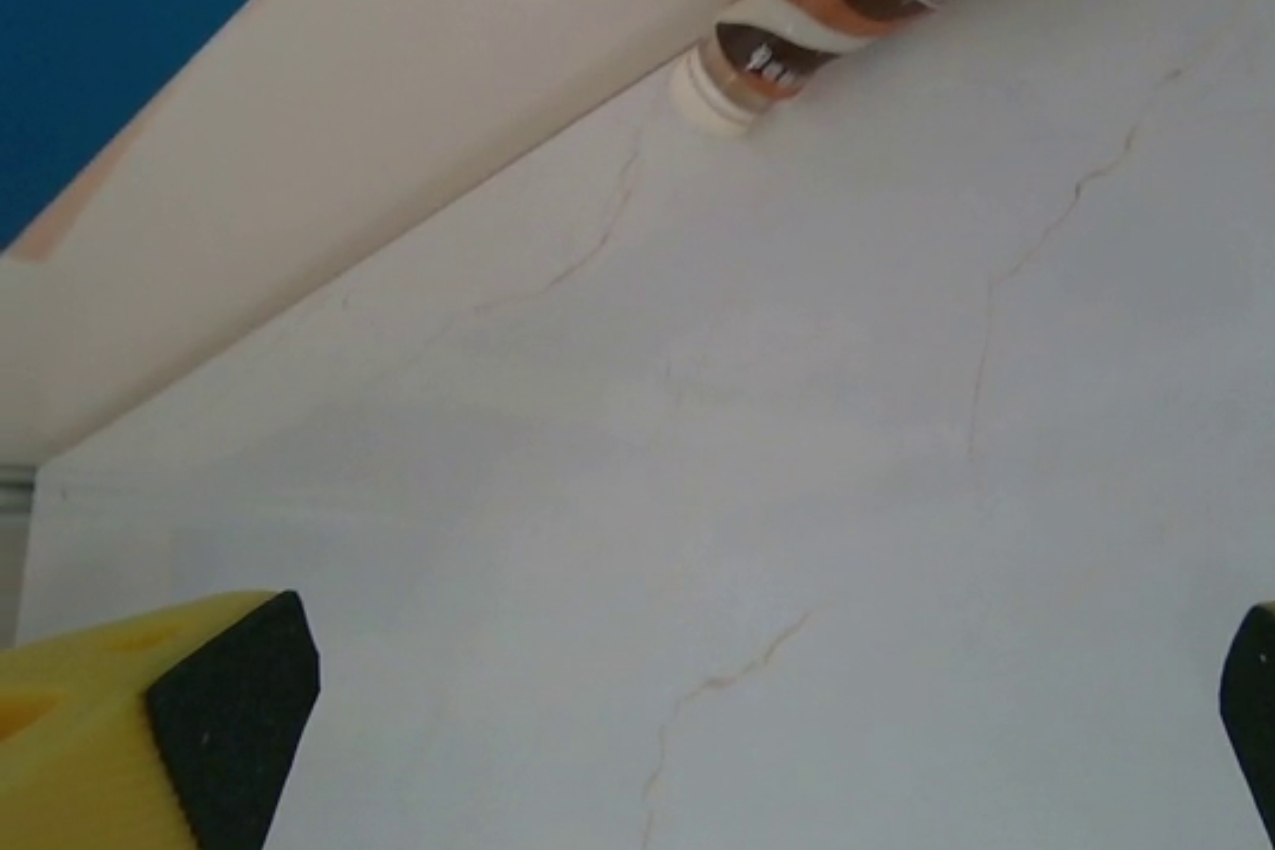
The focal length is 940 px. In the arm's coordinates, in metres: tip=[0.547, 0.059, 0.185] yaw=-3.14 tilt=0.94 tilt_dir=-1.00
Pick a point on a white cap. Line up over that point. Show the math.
White cap: pixel (699, 98)
Where the gripper would land: (1174, 608)
Gap right in the image ≈ -0.124 m
Gap up in the image ≈ 0.159 m
Image right, in the arm's axes = (cos(yaw), sin(yaw)) = (cos(-3.14), sin(-3.14)) = (-1.000, -0.002)
Image up, in the arm's axes = (-sin(yaw), cos(yaw)) = (0.002, -1.000)
Move = gap right * image right + gap up * image up = -0.124 * (-1.000, -0.002) + 0.159 * (0.002, -1.000) = (0.124, -0.159) m
Target = tip + move = (0.547, 0.059) + (0.124, -0.159) = (0.671, -0.100) m
Length of the move = sqrt(0.124^2 + (-0.159)^2) = 0.202 m
Lined up before the move (within 0.02 m)? 0.202 >= 0.02, so no
